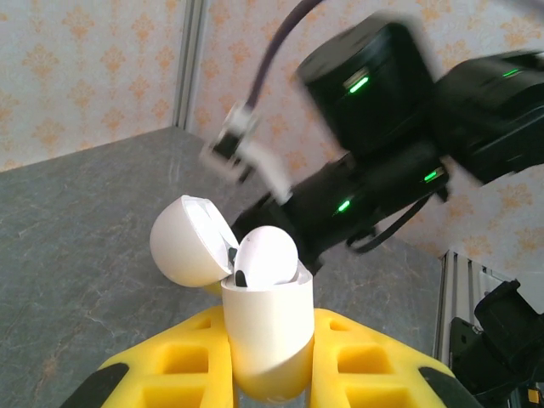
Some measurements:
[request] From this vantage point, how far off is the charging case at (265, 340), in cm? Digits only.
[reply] 6.8
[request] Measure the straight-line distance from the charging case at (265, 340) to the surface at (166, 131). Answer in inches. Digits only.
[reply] 32.3
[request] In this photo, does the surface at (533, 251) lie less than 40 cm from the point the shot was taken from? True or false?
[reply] False.
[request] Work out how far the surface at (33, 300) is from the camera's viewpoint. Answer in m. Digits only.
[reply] 0.373
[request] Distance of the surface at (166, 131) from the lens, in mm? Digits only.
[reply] 821
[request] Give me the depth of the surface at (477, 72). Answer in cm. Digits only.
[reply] 21.3
